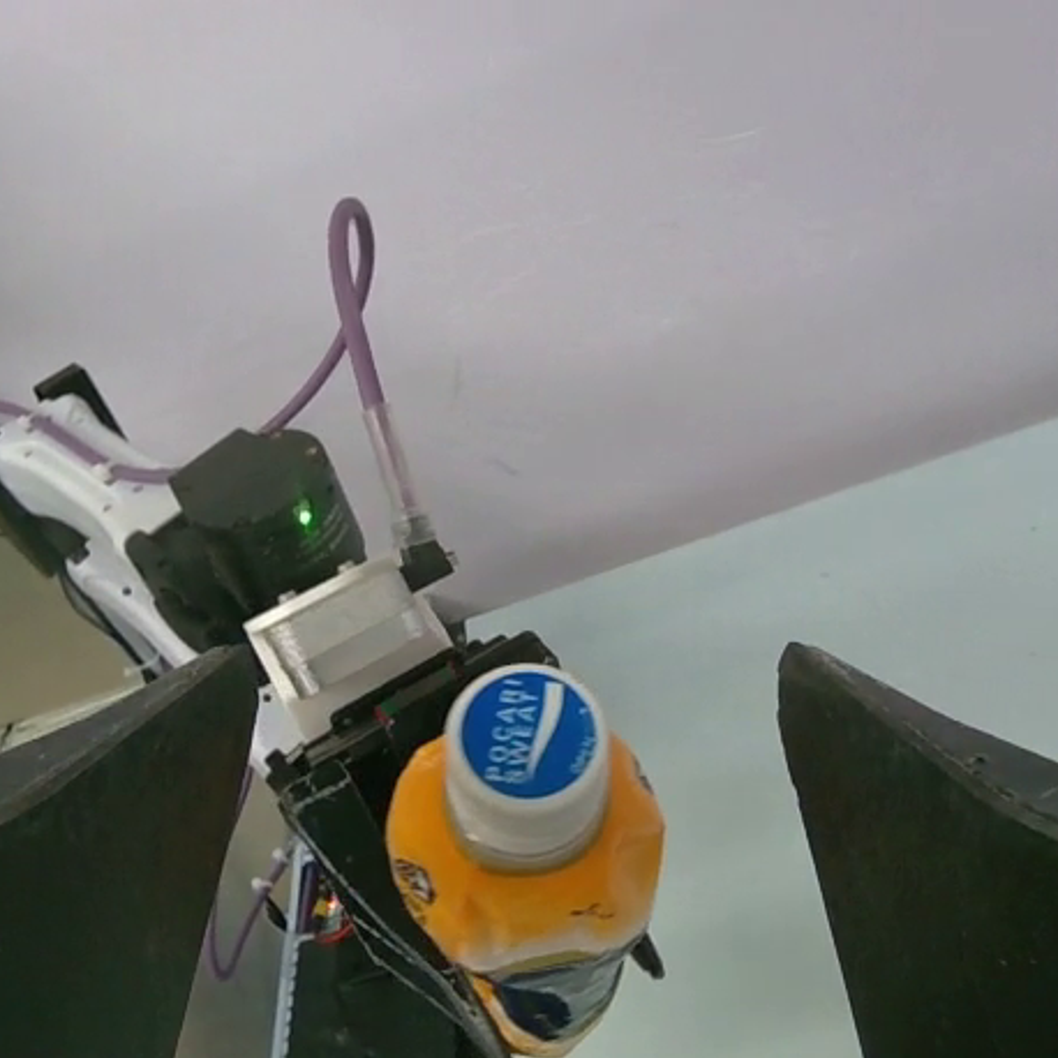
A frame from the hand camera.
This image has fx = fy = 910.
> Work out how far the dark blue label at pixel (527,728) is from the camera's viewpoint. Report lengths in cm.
17.1
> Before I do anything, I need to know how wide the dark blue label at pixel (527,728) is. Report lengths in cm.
2.5
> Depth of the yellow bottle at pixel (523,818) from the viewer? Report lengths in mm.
168
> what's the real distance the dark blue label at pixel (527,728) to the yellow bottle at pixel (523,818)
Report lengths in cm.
1.7
